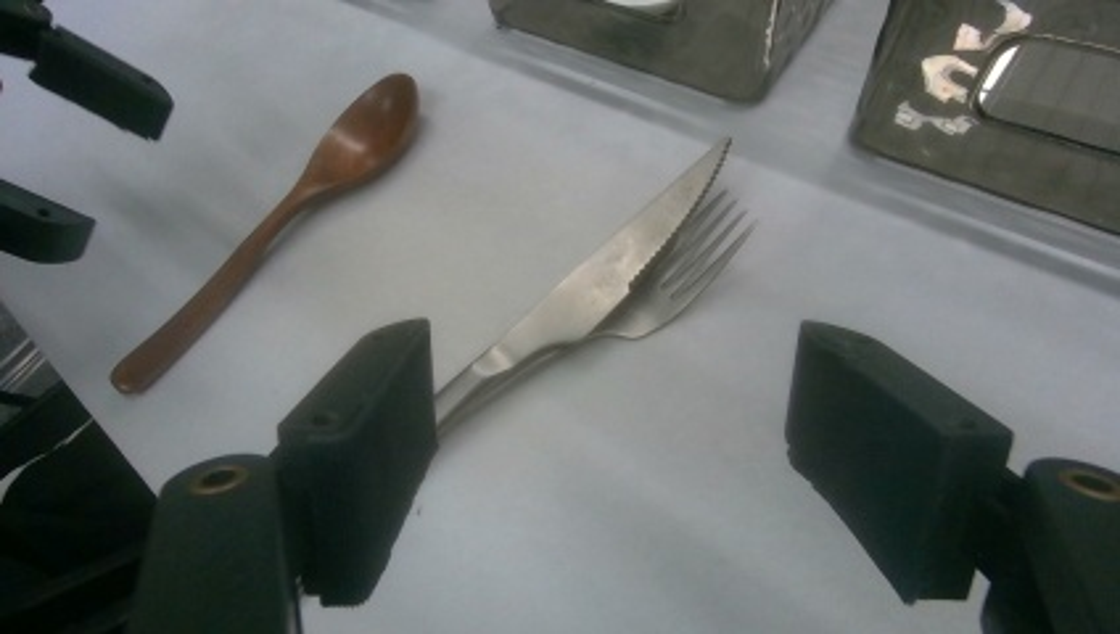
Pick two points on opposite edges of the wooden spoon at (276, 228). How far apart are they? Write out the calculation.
True size: about 17.9 cm
Edges: (118, 387), (417, 88)
Apparent size = sqrt((417 - 118)^2 + (387 - 88)^2) = 423 px
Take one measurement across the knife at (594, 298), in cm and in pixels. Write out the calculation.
True size: about 2.0 cm
Edges: (571, 272), (608, 314)
Apparent size = sqrt((608 - 571)^2 + (314 - 272)^2) = 56 px
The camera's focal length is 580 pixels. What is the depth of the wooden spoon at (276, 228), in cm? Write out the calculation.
Distance from the camera = focal length * true size / apparent size = 580 * 17.9 / 423 = 24.5 cm
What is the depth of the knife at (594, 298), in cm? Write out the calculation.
Distance from the camera = focal length * true size / apparent size = 580 * 2.0 / 56 = 20.7 cm
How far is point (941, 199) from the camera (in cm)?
20.9
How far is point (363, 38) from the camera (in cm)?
31.9
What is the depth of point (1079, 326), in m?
0.180
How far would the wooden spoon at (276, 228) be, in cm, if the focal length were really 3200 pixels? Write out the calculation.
Distance from the camera = focal length * true size / apparent size = 3200 * 17.9 / 423 = 135.4 cm
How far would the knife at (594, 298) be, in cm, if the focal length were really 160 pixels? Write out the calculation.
Distance from the camera = focal length * true size / apparent size = 160 * 2.0 / 56 = 5.7 cm
